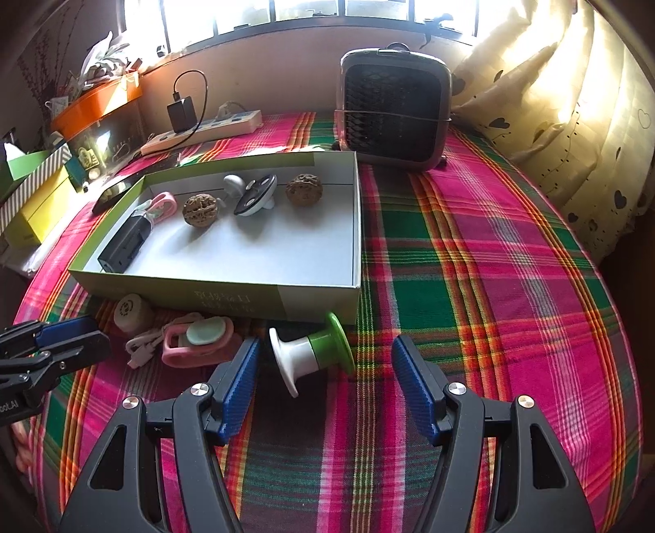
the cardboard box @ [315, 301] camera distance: 120 mm
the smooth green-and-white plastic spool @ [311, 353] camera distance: 104 mm
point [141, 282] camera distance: 124 mm
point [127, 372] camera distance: 118 mm
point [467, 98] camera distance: 324 mm
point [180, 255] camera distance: 179 mm
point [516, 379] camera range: 107 mm
